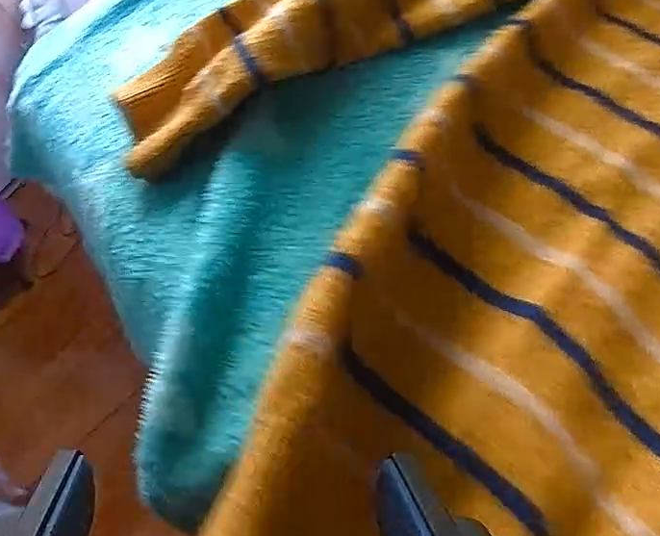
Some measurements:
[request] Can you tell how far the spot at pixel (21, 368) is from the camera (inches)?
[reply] approximately 54.4 inches
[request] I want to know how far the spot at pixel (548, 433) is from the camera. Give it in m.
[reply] approximately 0.135 metres
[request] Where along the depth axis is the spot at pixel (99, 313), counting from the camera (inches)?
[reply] approximately 53.9 inches
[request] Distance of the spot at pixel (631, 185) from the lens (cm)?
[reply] approximately 16.2 centimetres
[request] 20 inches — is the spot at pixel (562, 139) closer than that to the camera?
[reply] yes
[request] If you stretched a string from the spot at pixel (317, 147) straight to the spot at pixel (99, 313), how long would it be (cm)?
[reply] approximately 127.6 centimetres
